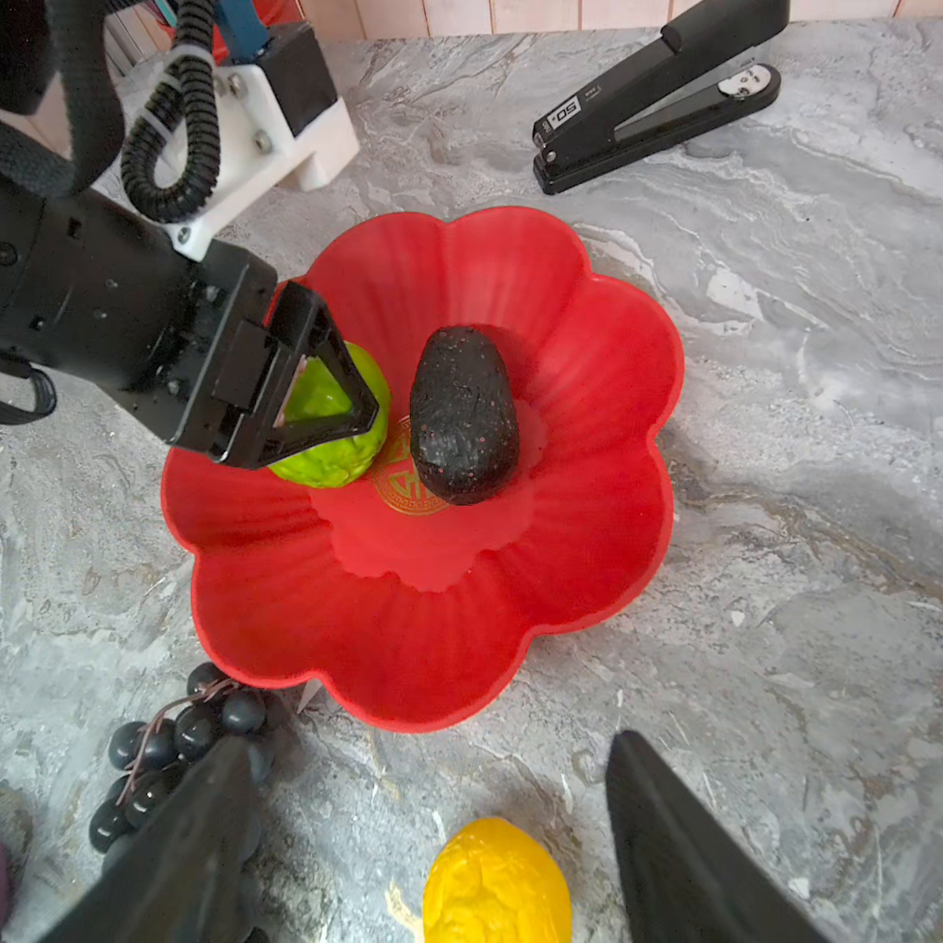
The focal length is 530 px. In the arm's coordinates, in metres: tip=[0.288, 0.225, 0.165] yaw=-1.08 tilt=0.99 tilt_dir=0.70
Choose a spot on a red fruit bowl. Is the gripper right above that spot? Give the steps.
Red fruit bowl: at (377, 591)
Where the gripper would land: (528, 761)
Error right in the image ≈ -0.067 m
Error up in the image ≈ 0.071 m
Image right, in the arm's axes = (cos(yaw), sin(yaw)) = (cos(-1.08), sin(-1.08)) = (0.471, -0.882)
Image up, in the arm's axes = (-sin(yaw), cos(yaw)) = (0.882, 0.471)
Move = error right × image right + error up × image up = -0.067 × (0.471, -0.882) + 0.071 × (0.882, 0.471) = (0.031, 0.093) m
Target = tip + move = (0.288, 0.225) + (0.031, 0.093) = (0.319, 0.318) m
Length of the move = √(0.031² + 0.093²) = 0.098 m
Lined up (within 0.02 m)? 0.098 ≥ 0.02, so no
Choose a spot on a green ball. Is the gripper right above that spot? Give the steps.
Green ball: at (330, 463)
Where the gripper would land: (528, 761)
Error right in the image ≈ -0.079 m
Error up in the image ≈ 0.123 m
Image right, in the arm's axes = (cos(yaw), sin(yaw)) = (cos(-1.08), sin(-1.08)) = (0.471, -0.882)
Image up, in the arm's axes = (-sin(yaw), cos(yaw)) = (0.882, 0.471)
Move = error right × image right + error up × image up = -0.079 × (0.471, -0.882) + 0.123 × (0.882, 0.471) = (0.071, 0.128) m
Target = tip + move = (0.288, 0.225) + (0.071, 0.128) = (0.359, 0.353) m
Length of the move = √(0.071² + 0.128²) = 0.146 m
Lined up (within 0.02 m)? 0.146 ≥ 0.02, so no
